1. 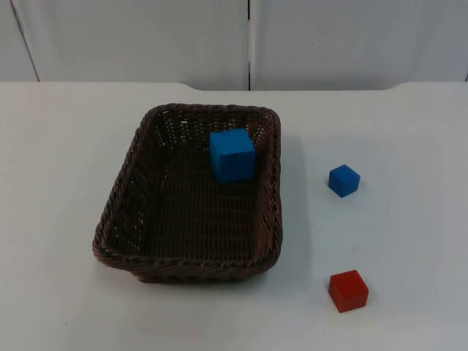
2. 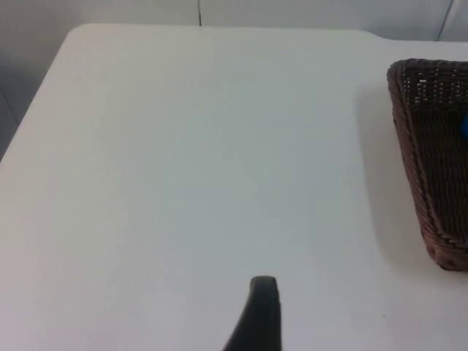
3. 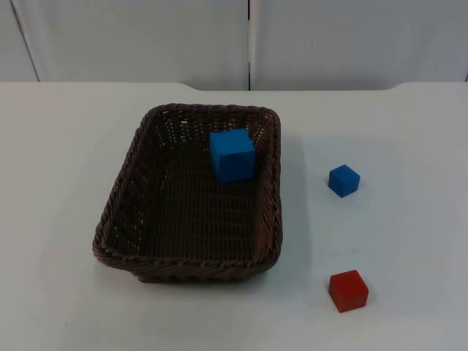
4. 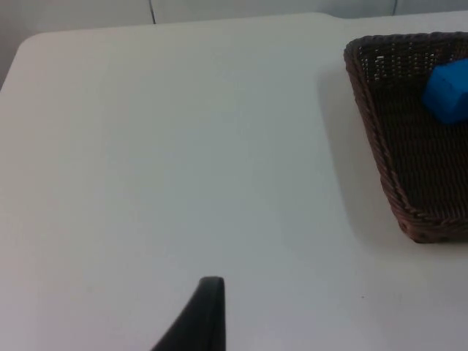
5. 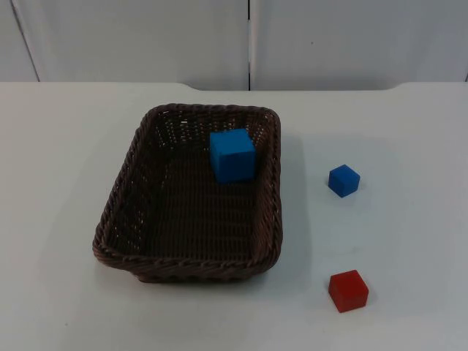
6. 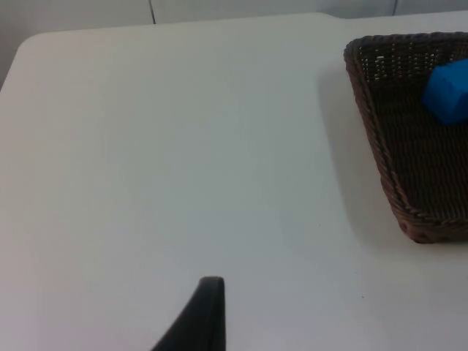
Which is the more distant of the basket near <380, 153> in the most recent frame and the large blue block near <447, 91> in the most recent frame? large blue block
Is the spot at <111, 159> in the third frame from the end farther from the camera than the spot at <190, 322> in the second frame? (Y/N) Y.
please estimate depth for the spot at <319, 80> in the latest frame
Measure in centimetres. 62.7
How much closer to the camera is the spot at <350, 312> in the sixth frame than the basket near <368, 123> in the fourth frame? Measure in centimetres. 6.9
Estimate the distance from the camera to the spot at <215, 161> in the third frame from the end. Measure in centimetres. 53.5
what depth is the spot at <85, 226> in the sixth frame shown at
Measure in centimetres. 48.3
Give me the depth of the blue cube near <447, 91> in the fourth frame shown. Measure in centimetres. 52.3
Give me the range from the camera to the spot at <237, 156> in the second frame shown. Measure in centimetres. 55.3
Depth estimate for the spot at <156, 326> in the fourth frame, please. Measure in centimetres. 41.0
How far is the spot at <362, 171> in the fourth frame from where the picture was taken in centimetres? 51.8
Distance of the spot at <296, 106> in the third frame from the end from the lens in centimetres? 59.5
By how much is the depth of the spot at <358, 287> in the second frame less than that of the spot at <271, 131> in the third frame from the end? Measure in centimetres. 12.5
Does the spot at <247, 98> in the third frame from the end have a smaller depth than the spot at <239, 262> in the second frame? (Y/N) N.
